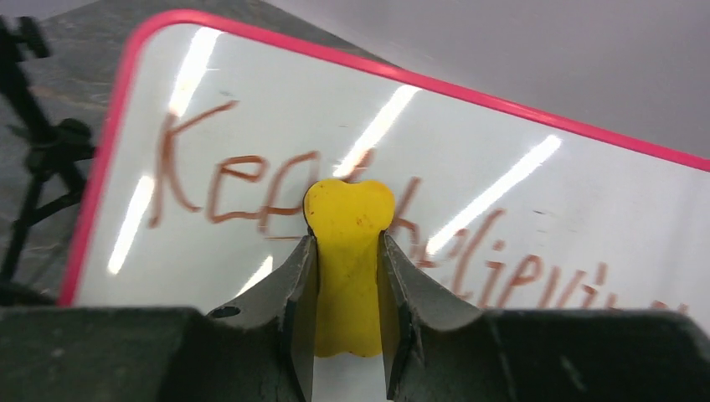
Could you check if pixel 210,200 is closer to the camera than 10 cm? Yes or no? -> No.
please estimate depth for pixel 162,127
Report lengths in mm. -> Its depth is about 157 mm.
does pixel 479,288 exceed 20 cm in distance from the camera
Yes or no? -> No.
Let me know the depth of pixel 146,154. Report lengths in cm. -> I'd say 15.6 cm.
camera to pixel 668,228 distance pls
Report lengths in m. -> Looks like 0.180 m.
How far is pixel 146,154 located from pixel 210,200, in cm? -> 3.4 cm or so.
